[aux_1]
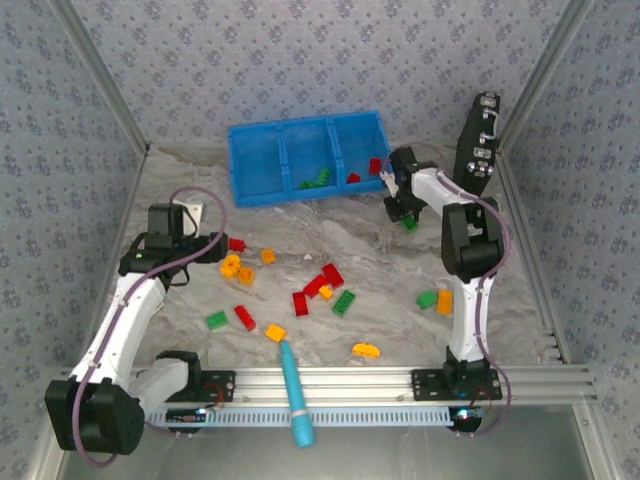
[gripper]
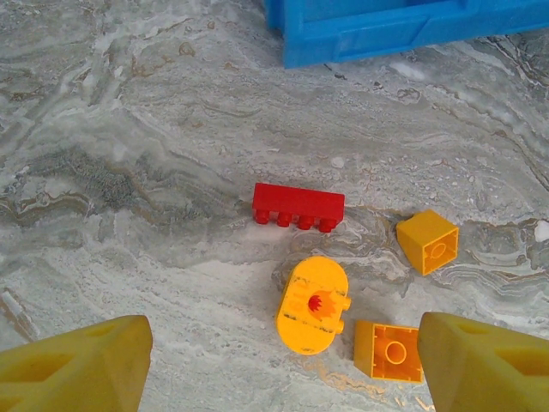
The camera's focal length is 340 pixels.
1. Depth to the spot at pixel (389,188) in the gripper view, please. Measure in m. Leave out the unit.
0.275
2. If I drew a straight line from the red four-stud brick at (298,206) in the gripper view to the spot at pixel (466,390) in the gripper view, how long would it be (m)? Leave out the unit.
0.170
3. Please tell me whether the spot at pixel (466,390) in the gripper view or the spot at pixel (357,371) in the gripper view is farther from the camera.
spot at pixel (357,371) in the gripper view
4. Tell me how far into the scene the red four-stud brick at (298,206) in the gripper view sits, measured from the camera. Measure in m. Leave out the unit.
0.234
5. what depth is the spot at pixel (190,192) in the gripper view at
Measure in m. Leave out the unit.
0.265
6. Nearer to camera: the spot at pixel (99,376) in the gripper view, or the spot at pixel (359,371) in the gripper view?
spot at pixel (99,376) in the gripper view
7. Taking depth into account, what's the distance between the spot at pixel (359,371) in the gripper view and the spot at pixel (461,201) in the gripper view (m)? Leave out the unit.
0.158
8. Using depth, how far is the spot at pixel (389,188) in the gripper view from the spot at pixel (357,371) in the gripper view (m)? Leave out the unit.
0.141
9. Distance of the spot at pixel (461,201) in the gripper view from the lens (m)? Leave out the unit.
0.276
